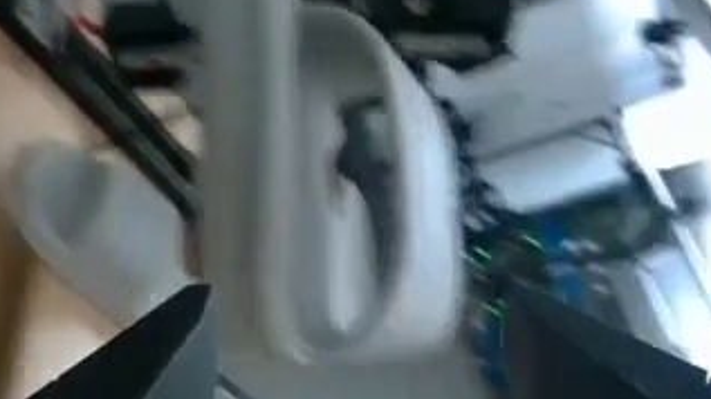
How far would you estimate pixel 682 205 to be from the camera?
499.6cm

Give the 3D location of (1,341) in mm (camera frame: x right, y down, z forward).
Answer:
(-251, 101, 501)

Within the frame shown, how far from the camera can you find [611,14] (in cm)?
529.2

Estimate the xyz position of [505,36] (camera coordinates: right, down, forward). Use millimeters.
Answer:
(67, -74, 335)

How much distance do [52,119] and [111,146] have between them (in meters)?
0.096

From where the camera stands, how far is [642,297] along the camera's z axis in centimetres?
497.9

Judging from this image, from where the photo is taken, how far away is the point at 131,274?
0.528 m

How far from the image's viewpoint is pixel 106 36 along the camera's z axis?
30.7cm

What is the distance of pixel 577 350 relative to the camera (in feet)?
0.293

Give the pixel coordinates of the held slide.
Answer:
(315, 175)

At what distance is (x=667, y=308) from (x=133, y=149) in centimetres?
480.6

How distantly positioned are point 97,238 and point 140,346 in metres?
0.453

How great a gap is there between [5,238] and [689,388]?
1.814 feet

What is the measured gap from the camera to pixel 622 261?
16.476 feet

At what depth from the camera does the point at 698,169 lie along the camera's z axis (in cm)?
498.6
